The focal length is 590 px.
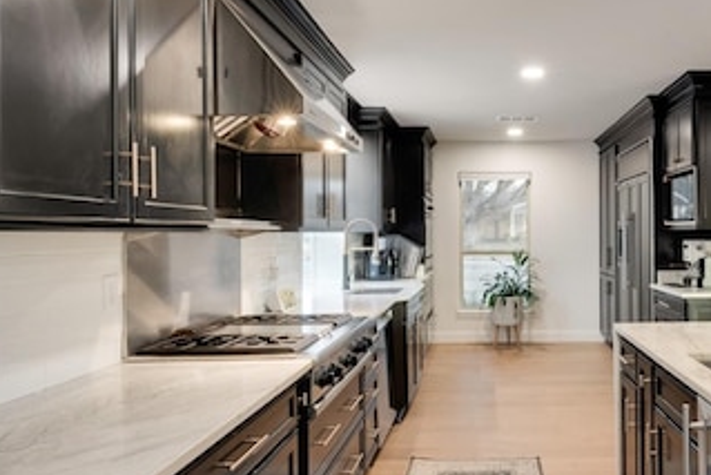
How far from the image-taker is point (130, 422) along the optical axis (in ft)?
5.18

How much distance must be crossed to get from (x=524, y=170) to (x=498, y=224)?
756mm

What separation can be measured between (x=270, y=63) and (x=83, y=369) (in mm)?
1288

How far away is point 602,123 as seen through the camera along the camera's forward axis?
583 cm

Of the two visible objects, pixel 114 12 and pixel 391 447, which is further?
pixel 391 447

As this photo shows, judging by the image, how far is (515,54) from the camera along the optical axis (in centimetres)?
364

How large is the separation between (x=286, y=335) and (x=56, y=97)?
1.34 meters

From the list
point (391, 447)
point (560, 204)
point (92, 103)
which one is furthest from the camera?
point (560, 204)

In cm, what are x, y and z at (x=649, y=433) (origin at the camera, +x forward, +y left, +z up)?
(210, -115, -77)

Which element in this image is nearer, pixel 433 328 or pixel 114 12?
pixel 114 12

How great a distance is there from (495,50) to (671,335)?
82.8 inches

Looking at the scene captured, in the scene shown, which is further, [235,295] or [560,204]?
[560,204]

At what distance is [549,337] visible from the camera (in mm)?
7020

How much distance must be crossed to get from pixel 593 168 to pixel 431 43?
4233 mm

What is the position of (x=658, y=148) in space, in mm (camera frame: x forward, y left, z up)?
(4557, -2593, 768)

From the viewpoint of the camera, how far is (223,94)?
2.31m

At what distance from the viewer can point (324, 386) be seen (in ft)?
7.82

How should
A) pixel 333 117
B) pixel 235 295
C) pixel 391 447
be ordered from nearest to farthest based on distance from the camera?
pixel 333 117, pixel 235 295, pixel 391 447

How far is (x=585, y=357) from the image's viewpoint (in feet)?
19.5

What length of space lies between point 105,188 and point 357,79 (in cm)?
305

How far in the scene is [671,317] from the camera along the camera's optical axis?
4.11m

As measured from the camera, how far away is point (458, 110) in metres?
5.42

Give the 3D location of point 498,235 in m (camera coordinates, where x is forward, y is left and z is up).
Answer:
(7.24, -1.85, 0.03)
